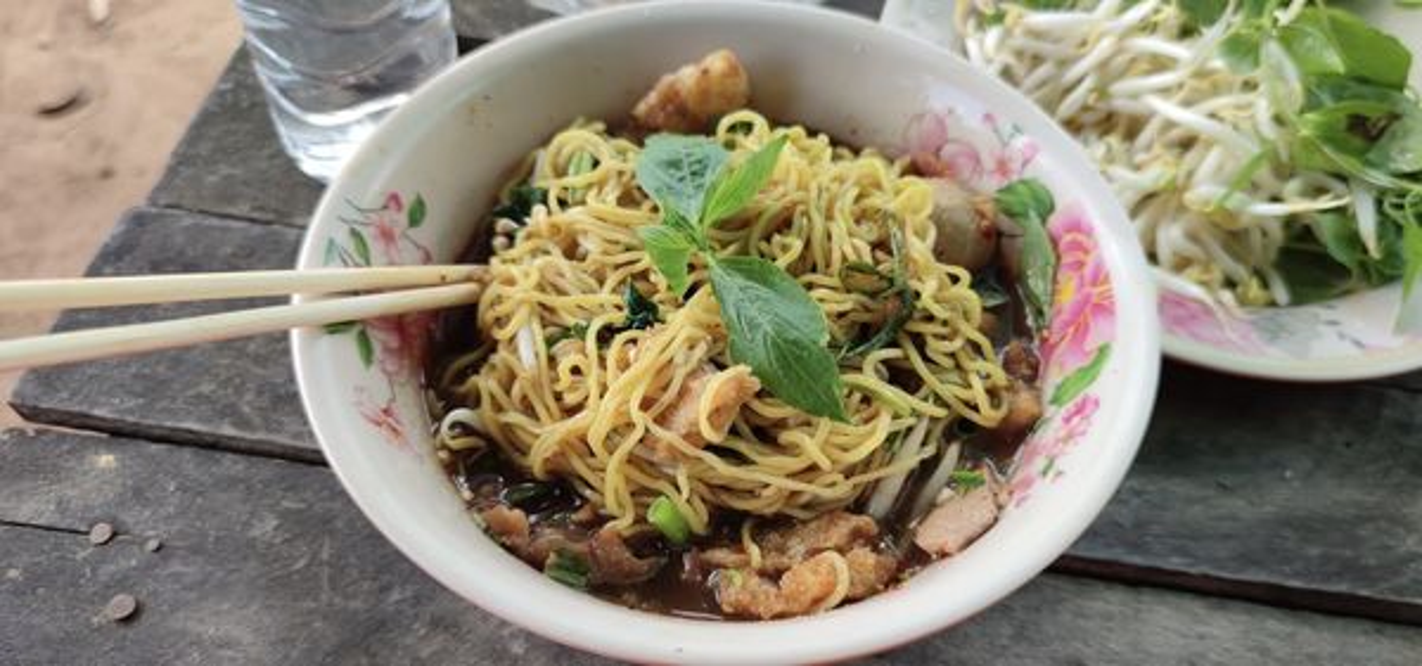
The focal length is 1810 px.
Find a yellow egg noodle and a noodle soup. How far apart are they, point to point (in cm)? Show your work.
Yellow egg noodle: at (652, 368), depth ≈ 39.0 cm
Noodle soup: at (742, 361), depth ≈ 38.4 cm
Difference in the image plane ≈ 1.9 cm
Depth difference = 39.0 - 38.4 = 0.6 cm
Distance = √(difference in the image plane² + depth difference²) = √(1.9² + 0.6²) = 2.0 cm
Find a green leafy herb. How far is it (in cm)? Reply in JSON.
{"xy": [738, 280], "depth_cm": 38.7}
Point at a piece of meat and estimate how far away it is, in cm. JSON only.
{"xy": [797, 541], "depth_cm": 39.3}
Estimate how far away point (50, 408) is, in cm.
44.5
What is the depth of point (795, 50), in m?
0.454
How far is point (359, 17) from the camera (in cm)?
50.8
